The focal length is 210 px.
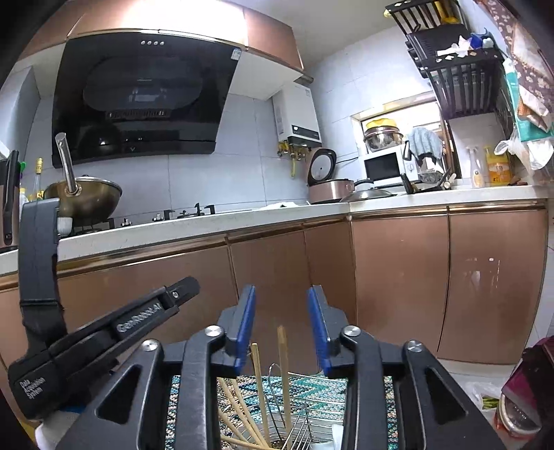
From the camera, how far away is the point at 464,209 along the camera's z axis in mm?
545

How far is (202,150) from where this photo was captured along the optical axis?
1.01 meters

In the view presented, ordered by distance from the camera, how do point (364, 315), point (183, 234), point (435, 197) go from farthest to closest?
1. point (364, 315)
2. point (435, 197)
3. point (183, 234)

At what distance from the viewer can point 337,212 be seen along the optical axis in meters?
0.86

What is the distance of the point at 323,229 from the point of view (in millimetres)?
811

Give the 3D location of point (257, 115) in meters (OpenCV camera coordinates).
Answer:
(-0.172, -0.829, 1.295)

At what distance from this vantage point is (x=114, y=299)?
0.35 metres

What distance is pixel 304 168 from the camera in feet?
5.05

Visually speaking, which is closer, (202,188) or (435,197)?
(435,197)

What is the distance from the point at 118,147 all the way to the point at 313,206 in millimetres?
910

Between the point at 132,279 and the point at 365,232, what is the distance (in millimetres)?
868

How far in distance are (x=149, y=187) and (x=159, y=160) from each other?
0.15 meters

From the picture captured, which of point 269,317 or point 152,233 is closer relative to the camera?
point 152,233

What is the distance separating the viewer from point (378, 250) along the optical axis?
2.779 ft

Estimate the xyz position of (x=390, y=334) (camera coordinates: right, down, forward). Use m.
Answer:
(0.510, 0.465, 0.836)

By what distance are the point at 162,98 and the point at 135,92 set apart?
0.13 m

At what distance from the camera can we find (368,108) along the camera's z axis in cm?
126.4

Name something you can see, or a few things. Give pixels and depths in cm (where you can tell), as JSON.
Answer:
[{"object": "wok", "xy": [83, 198]}, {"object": "wire utensil basket", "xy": [294, 425]}, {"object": "white counter", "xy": [208, 221], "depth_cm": 50.7}, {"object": "rice cooker", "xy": [328, 187], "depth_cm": 132.4}]
